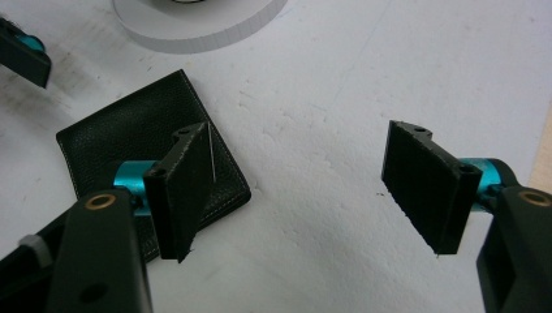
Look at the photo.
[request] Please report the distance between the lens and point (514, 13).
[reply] approx. 0.206 meters
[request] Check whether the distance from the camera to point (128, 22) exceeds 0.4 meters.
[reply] no
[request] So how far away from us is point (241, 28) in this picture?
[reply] approx. 0.224 meters
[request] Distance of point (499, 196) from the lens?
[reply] approx. 0.071 meters
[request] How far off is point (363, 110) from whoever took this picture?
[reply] approx. 0.188 meters
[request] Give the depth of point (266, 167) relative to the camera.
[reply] approx. 0.179 meters
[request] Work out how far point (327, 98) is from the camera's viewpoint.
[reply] approx. 0.195 meters
